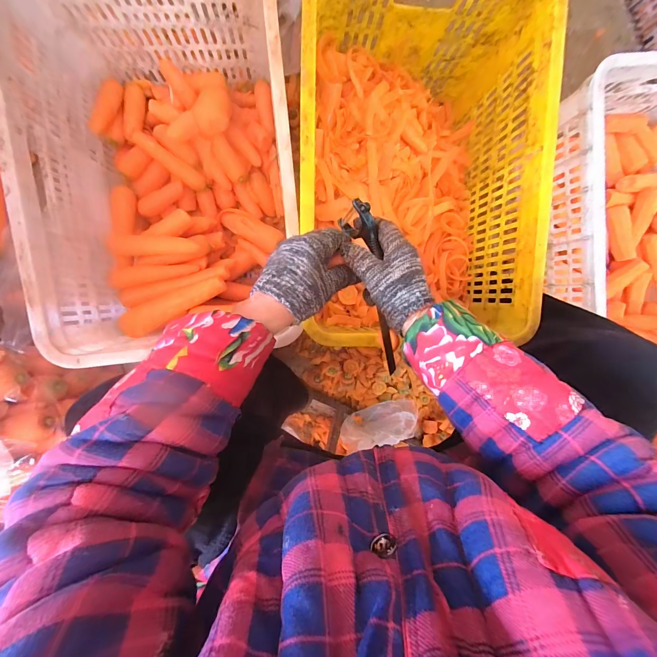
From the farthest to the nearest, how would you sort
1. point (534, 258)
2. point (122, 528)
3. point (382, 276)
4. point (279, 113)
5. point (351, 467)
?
point (534, 258)
point (279, 113)
point (382, 276)
point (351, 467)
point (122, 528)

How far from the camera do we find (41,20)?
43.6cm

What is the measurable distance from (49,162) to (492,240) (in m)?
0.717

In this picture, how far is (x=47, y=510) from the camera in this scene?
0.181 metres

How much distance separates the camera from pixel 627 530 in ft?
0.604

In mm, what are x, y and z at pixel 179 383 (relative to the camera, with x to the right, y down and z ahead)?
(-117, 43, 237)

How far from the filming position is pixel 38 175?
1.377 ft

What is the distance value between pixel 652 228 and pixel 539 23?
0.483 metres

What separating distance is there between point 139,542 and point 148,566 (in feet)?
0.049

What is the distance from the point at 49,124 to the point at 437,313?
24.24 inches

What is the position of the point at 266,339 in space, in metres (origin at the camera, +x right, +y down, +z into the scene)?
(-0.058, 0.011, 0.281)

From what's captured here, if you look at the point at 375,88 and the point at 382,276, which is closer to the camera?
the point at 382,276

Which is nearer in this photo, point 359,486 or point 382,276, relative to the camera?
point 359,486

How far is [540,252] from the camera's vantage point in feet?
1.493

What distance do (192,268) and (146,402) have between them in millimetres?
415

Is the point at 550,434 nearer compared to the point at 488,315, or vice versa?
the point at 550,434

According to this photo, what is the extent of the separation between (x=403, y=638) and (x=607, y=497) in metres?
0.181

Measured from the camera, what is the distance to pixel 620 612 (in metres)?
0.121

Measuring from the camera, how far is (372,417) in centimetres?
72.4

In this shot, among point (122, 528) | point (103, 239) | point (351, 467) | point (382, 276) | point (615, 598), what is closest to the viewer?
point (615, 598)

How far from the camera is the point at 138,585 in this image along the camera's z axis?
16.2 centimetres

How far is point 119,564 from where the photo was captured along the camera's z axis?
16.6 centimetres

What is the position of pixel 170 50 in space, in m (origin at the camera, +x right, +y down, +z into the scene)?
(-0.268, -0.471, 0.513)
